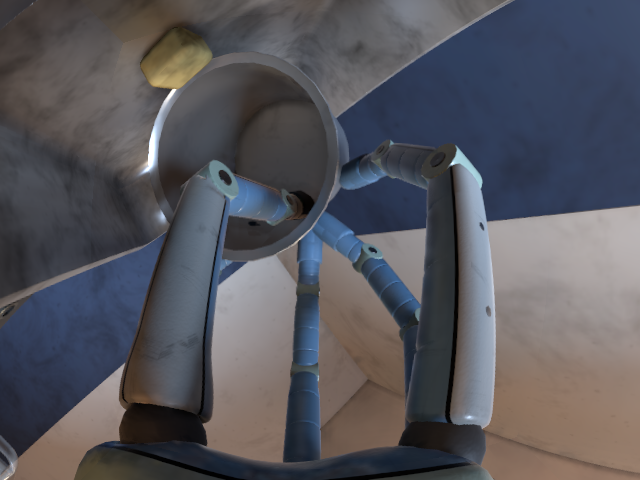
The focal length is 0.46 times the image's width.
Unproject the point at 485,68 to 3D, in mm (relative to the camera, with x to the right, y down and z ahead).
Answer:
(342, -354, 461)

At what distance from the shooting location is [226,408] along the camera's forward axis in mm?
1901

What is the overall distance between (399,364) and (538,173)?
158.5 centimetres

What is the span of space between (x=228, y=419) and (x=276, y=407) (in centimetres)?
41.1

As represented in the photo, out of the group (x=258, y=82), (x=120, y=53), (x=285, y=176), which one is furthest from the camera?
(x=285, y=176)

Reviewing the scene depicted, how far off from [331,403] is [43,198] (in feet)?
8.980

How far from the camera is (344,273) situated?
1523 mm

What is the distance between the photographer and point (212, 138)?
16.6 centimetres

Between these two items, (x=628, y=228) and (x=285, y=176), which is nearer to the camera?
(x=285, y=176)

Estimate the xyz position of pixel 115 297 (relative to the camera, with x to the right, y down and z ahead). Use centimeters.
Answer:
(-136.8, 38.5, 159.1)

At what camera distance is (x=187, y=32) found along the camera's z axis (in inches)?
3.24

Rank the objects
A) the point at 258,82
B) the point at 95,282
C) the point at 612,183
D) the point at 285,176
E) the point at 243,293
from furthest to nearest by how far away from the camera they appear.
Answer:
1. the point at 243,293
2. the point at 95,282
3. the point at 612,183
4. the point at 285,176
5. the point at 258,82

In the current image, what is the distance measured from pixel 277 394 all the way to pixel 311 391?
234.2cm

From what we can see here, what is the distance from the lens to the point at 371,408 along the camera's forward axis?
7.246 ft

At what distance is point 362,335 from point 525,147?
1656 mm

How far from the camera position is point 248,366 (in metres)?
2.021

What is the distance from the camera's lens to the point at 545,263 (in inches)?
23.96

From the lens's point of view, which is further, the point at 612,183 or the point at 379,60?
the point at 612,183

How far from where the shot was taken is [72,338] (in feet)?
4.578

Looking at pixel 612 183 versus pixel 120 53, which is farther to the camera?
pixel 612 183

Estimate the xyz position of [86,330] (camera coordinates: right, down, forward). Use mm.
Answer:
(-1578, 612, 1458)

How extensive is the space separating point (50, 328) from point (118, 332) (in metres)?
0.539

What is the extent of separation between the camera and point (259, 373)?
205.8cm
